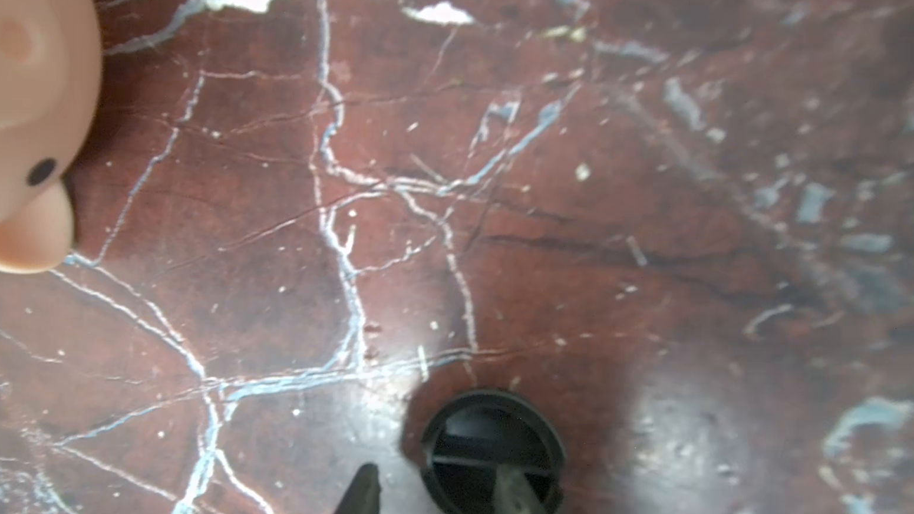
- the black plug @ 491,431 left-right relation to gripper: right
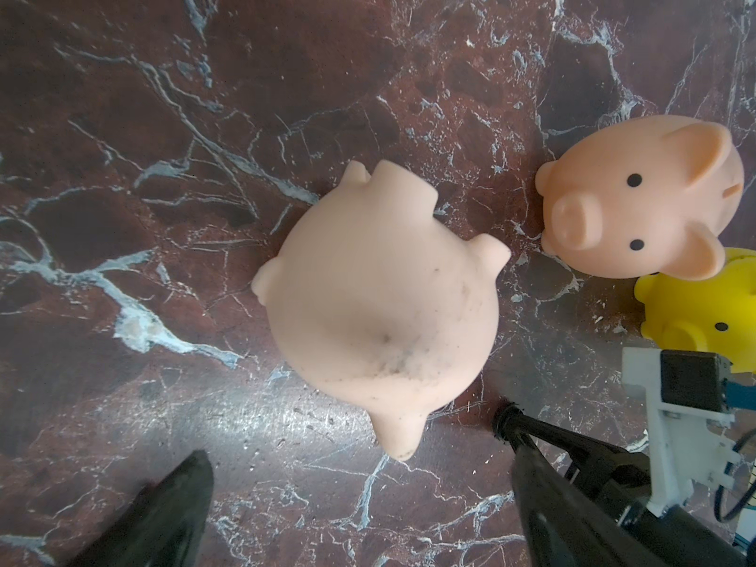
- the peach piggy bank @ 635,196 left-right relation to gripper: right
